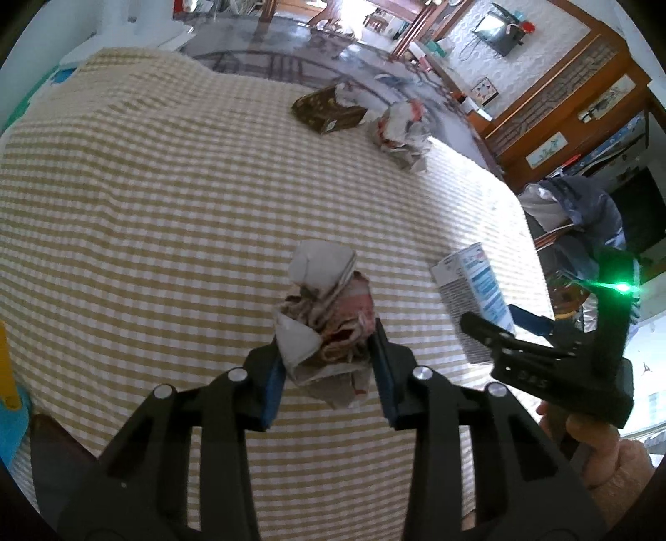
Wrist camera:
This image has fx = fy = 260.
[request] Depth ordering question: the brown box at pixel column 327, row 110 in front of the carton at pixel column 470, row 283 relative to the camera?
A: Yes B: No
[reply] B
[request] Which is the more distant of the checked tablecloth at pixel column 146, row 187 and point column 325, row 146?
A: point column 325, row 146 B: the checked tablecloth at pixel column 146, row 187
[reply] A
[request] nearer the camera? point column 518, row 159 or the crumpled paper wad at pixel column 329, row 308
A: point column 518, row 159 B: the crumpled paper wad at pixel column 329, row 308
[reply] B
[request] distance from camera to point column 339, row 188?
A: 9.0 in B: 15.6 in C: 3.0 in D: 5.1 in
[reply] A
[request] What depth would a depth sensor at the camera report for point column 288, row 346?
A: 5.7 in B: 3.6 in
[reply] B
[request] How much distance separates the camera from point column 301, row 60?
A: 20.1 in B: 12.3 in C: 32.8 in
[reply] B
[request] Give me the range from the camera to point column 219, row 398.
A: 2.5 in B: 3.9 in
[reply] A
